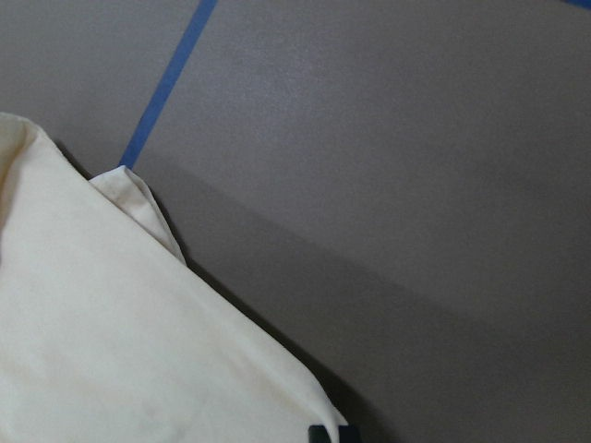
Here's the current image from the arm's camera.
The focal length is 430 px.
In this image, the depth of point [494, 110] is roughly 17.3 centimeters.
In this image, the depth of point [404, 405] is roughly 17.3 centimeters.
Measured point to point, point [404, 405] and point [217, 163] are 14.1 centimeters apart.
The z-distance from the camera to point [194, 183] is 22.1 centimeters.
The estimated distance from point [381, 418] to point [61, 177] is 21.2 centimeters.
The distance from the camera to point [6, 335] comes out to 24.6 centimeters.
Checking point [61, 177] against point [381, 418], the farther from the camera turns out to be point [61, 177].
